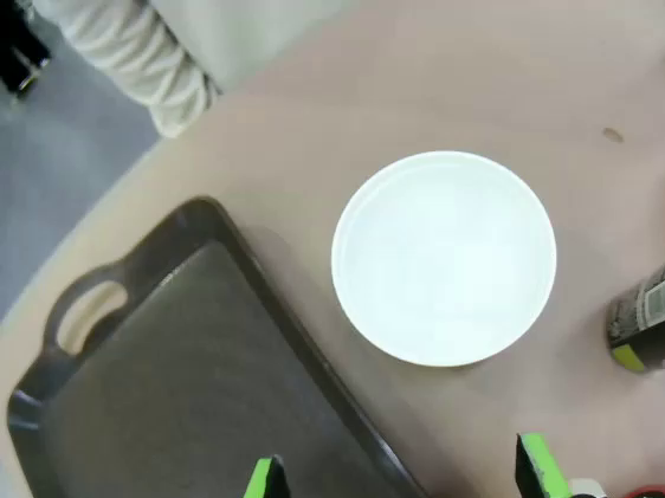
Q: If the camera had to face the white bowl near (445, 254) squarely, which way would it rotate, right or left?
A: right
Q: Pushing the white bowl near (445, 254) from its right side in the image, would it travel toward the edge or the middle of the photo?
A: the middle
